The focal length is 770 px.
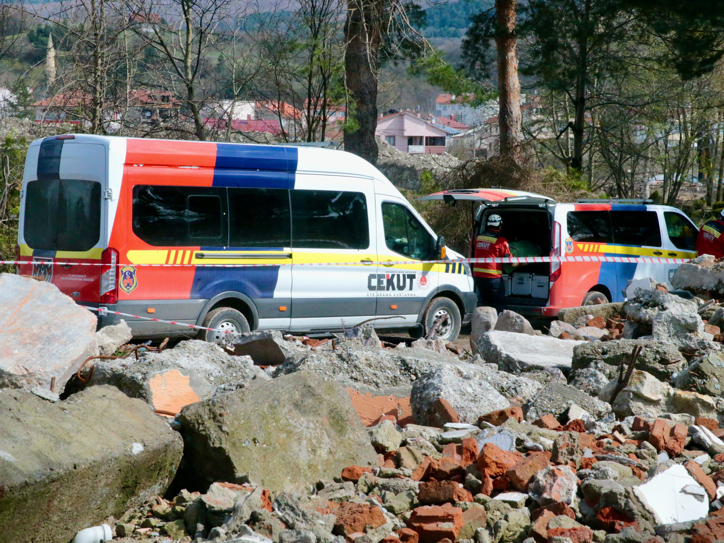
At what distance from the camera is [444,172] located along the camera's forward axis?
17816mm

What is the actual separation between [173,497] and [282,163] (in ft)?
17.5

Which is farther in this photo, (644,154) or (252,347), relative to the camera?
(644,154)

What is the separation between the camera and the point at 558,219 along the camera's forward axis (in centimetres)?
1090

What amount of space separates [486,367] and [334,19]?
10743mm

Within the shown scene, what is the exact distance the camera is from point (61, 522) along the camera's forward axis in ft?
10.3

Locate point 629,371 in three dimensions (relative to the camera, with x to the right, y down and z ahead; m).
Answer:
(2.00, 0.74, 5.79)

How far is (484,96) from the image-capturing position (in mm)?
17882

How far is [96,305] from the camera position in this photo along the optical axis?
24.1ft

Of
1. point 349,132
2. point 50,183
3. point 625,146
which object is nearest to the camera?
point 50,183

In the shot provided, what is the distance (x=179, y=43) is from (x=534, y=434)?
12312 mm

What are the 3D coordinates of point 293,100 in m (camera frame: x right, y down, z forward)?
(-1.50, -3.72, 16.62)

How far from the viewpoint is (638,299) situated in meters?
9.16

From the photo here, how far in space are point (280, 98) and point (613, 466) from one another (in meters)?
13.5

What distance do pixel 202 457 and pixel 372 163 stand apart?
43.3 feet

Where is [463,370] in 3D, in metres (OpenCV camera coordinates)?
(0.79, 0.77, 6.01)

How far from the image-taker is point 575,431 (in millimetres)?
5067

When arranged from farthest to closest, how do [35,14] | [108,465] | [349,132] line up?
[349,132] > [35,14] > [108,465]

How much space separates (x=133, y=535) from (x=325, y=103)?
44.5 feet

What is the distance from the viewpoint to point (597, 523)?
374 cm

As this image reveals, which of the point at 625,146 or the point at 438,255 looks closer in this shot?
the point at 438,255

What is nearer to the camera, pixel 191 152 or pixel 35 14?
pixel 191 152

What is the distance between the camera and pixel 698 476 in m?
4.07
